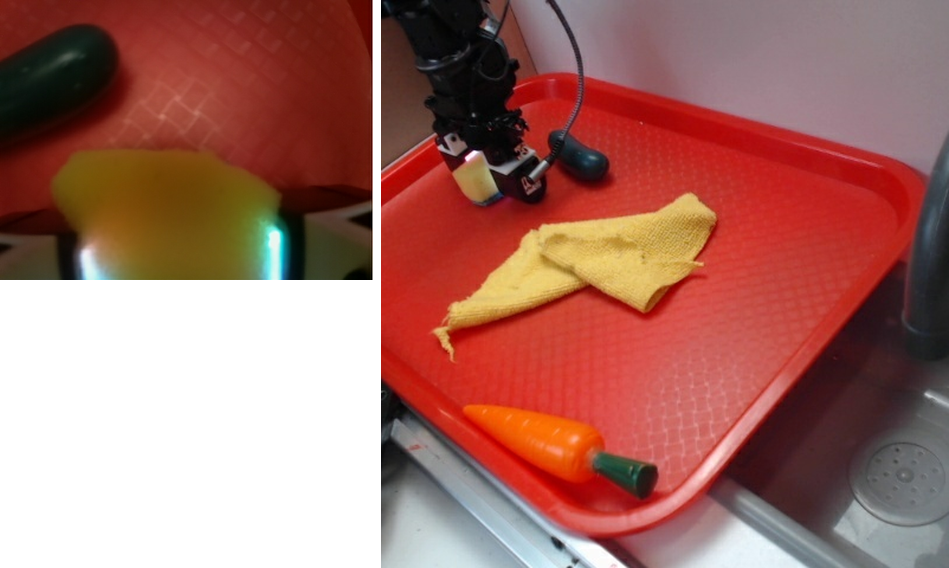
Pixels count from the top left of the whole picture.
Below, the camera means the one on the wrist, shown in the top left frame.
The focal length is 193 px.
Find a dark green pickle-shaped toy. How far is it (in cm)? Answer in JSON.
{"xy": [49, 78], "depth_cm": 4.3}
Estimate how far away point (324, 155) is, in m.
0.07
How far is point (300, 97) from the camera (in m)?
0.07
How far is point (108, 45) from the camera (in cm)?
4.6
